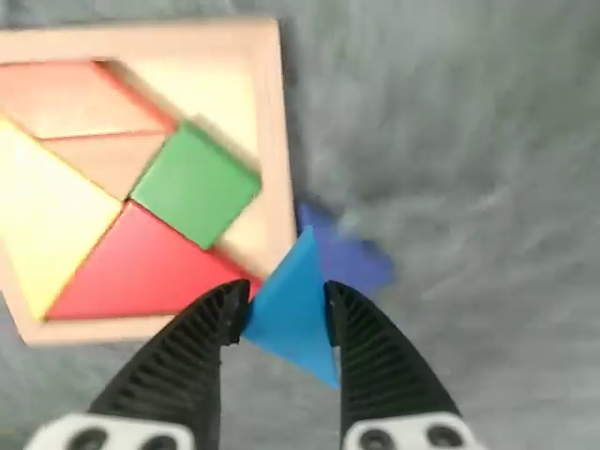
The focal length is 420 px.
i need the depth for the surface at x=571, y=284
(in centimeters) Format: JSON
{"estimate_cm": 19.9}
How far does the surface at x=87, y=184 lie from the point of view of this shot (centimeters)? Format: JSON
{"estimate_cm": 16.8}
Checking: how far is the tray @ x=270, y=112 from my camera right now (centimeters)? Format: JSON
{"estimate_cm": 16.0}
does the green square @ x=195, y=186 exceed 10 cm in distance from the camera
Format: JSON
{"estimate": true}
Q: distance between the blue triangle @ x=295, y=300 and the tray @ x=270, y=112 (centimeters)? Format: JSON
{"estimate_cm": 7.5}
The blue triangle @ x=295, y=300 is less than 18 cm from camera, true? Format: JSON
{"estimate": true}
